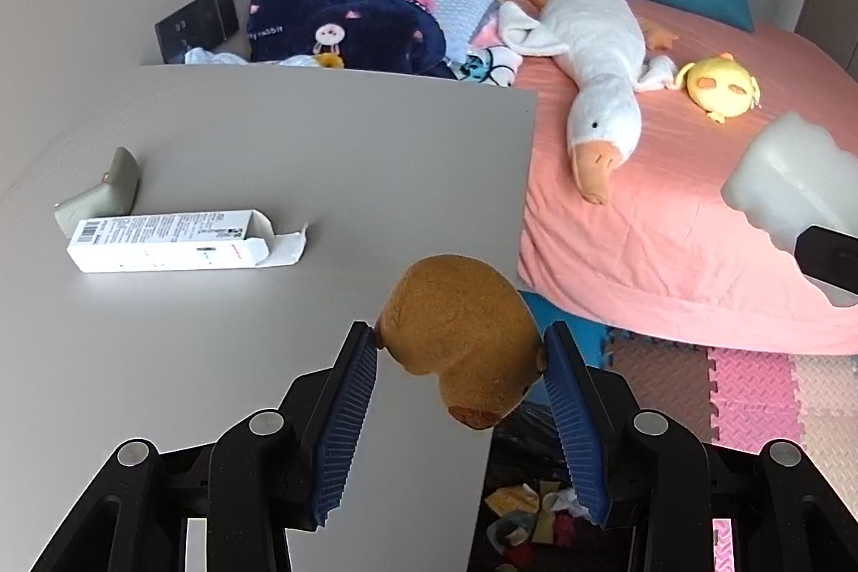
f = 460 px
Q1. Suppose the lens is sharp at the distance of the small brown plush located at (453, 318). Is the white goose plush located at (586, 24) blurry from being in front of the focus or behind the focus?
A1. behind the focus

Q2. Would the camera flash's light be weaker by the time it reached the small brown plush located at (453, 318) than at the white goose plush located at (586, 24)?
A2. no

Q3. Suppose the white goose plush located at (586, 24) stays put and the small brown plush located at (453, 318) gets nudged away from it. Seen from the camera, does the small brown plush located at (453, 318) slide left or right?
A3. left

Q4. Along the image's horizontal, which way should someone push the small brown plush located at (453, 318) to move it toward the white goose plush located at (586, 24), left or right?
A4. right

